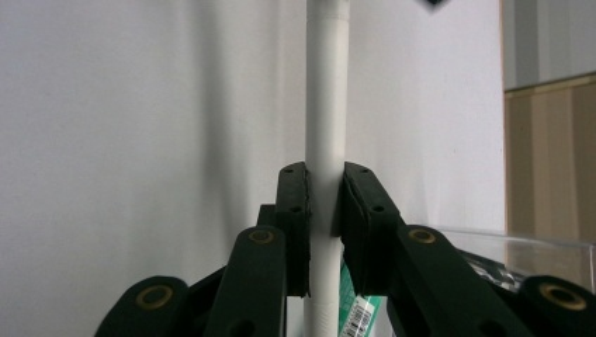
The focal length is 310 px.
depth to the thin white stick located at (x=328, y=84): 0.08 meters
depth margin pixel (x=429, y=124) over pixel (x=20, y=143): 0.17 meters
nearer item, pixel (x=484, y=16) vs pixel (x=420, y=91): Pixel (x=420, y=91)
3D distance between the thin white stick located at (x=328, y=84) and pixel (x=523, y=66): 1.53 meters
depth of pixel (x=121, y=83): 0.11 meters
